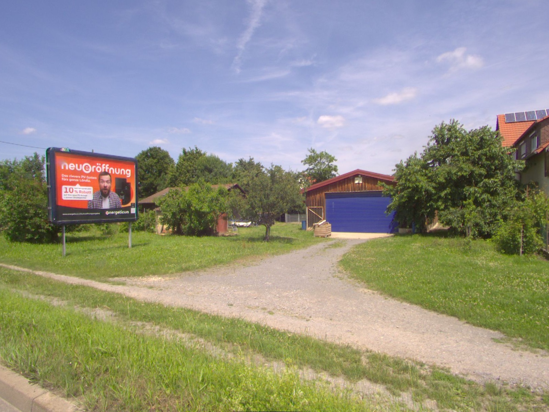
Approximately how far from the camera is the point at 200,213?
68.8 feet

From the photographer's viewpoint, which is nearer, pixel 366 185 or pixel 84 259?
pixel 84 259

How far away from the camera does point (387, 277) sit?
29.2ft

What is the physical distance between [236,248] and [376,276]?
785 cm

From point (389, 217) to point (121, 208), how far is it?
773 inches

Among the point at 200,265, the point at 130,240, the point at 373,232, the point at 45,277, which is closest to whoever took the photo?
the point at 45,277

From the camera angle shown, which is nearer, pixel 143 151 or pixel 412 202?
pixel 412 202

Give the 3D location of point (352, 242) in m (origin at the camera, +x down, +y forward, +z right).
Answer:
(2.23, 21.28, 4.88)

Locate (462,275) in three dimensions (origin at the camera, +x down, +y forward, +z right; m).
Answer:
(1.70, 8.65, 4.79)

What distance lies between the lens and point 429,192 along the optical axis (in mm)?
19904

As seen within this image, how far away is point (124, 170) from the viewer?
15.2m

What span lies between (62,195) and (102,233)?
11.4 meters

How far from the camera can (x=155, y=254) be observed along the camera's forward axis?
13508 mm

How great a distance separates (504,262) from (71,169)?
15.9m

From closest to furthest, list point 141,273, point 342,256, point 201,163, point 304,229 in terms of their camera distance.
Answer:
point 141,273 → point 342,256 → point 304,229 → point 201,163

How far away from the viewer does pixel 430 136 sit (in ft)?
71.7

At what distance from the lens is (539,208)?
13755 mm

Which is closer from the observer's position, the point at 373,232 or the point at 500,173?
the point at 500,173

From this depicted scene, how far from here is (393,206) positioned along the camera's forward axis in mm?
21862

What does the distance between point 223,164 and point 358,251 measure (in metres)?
43.2

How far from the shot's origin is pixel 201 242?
18.1 meters

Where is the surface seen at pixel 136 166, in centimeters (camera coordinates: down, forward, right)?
(-180, 1572, -649)

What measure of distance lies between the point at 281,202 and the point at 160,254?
7760 mm
